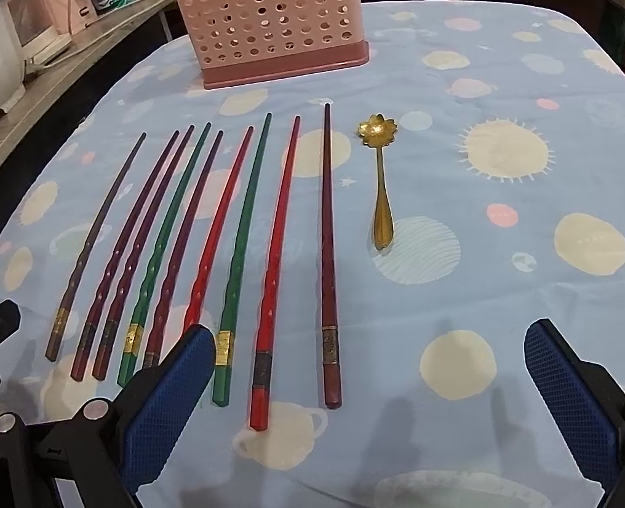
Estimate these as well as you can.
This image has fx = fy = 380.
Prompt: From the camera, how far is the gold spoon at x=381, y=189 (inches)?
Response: 9.4 in

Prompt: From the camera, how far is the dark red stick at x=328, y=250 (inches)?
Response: 8.6 in

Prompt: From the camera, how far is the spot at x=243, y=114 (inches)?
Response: 13.0 in

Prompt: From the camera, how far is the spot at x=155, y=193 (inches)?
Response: 11.5 in

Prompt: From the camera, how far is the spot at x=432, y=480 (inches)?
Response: 5.4 in

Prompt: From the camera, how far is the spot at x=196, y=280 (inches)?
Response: 8.9 in

